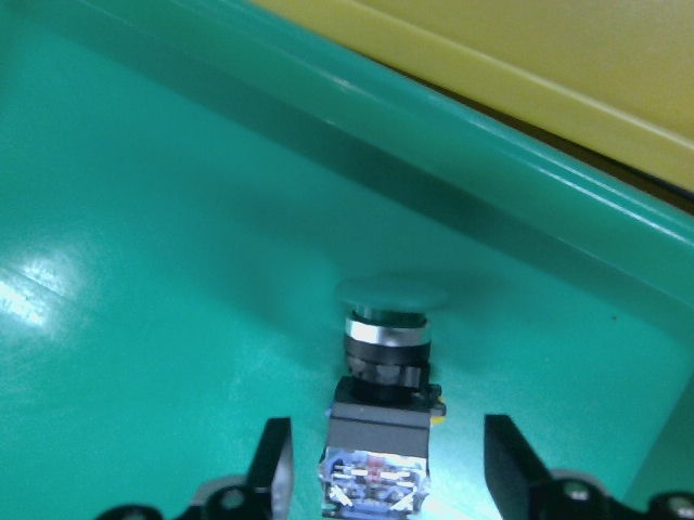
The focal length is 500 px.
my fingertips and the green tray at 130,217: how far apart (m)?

0.13 meters.

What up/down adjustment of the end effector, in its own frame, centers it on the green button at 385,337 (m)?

0.03 meters up.

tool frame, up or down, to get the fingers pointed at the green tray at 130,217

Up.

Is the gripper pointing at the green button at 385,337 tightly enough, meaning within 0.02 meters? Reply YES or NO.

NO.

